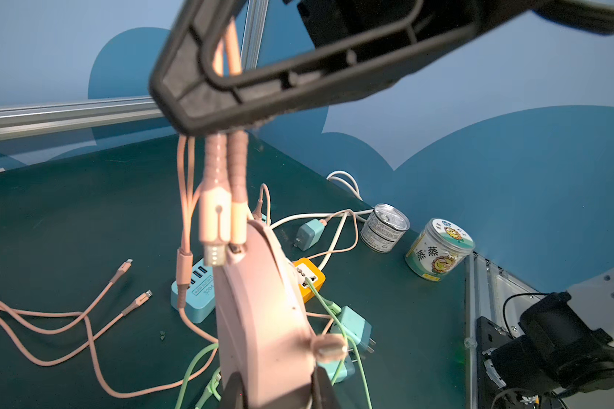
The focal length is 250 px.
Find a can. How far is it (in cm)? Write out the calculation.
Pixel: (385, 226)
Opposite edges: (368, 245), (398, 210)
Size in pixels = √((398 - 368)² + (245 - 210)²) = 46 px
Actual size ≈ 9.0 cm
Distance from the camera = focal length · actual size / size in pixels = 250 · 9.0 / 46 = 48.9 cm
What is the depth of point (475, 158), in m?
0.514
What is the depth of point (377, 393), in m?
0.298
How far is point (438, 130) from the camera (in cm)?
52.5
